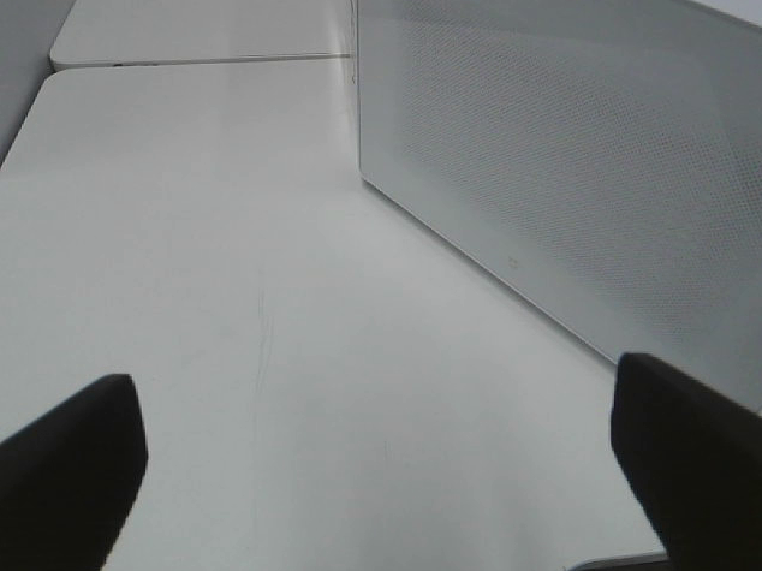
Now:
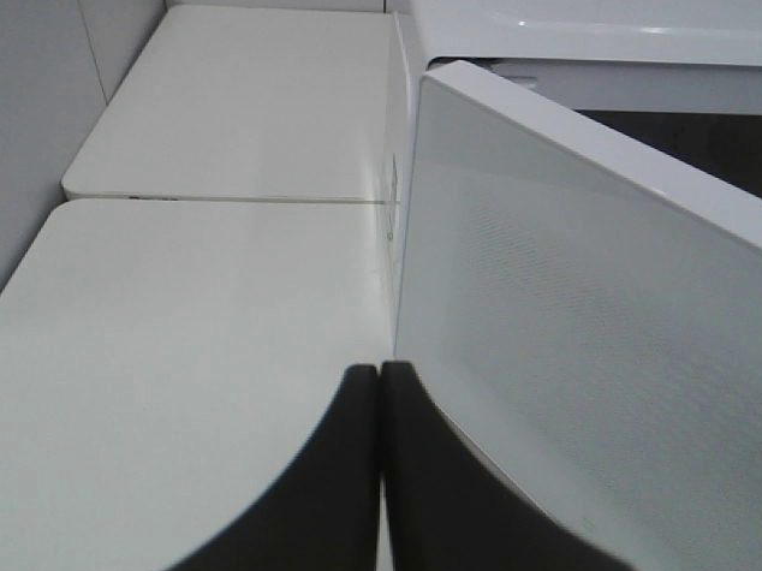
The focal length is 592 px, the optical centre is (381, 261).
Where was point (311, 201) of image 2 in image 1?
[282, 58]
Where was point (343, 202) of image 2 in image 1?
[311, 57]
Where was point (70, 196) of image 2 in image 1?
[58, 67]
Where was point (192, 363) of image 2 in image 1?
[188, 191]
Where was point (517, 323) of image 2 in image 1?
[447, 103]
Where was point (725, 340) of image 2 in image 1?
[586, 64]
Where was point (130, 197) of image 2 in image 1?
[114, 65]
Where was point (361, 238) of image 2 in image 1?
[329, 86]
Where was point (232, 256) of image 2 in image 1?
[213, 108]
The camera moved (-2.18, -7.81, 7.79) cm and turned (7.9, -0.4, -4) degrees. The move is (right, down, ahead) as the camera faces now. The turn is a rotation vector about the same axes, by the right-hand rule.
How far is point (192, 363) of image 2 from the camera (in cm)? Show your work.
In image 1: (188, 191)
Lens distortion: small
With the camera's turn undone = (188, 191) rotated by (-7.9, 0.4, 4) degrees = (197, 260)
Parallax in y = 260 − 363 = -103 px
Pixels from centre = 260 − 261 = -1 px
Depth = (focal length × move down − pixels from centre × move ahead) / parallax = (592 × (-7.81) − (-1) × 7.79) / (-103) = (-4623.52 − (-7.79)) / (-103) = -4615.73 / (-103) = 44.8 cm
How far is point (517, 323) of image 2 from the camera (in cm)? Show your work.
In image 1: (447, 103)
Lens distortion: small
With the camera's turn undone = (447, 103) rotated by (-7.9, 0.4, 4) degrees = (457, 193)
Parallax in y = 193 − 323 = -130 px
Pixels from centre = 193 − 261 = -68 px
Depth = (focal length × move down − pixels from centre × move ahead) / parallax = (592 × (-7.81) − (-68) × 7.79) / (-130) = (-4623.52 − (-529.72)) / (-130) = -4093.8 / (-130) = 31.5 cm
